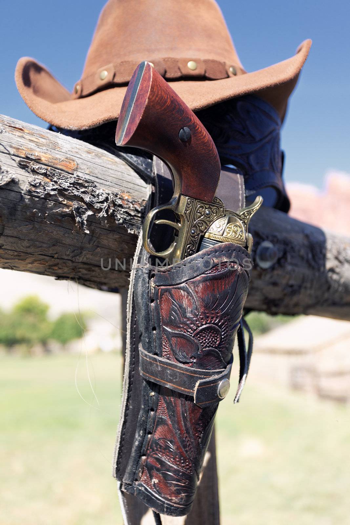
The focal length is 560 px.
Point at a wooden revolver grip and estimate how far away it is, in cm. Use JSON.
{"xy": [168, 133], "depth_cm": 42.3}
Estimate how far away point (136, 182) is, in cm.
49.6
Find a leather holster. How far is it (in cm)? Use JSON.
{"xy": [176, 370], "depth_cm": 43.7}
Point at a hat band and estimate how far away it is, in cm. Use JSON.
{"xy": [162, 68], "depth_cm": 53.7}
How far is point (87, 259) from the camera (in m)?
0.495
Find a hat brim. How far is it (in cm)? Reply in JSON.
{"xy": [189, 90], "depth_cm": 51.4}
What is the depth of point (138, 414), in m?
0.460
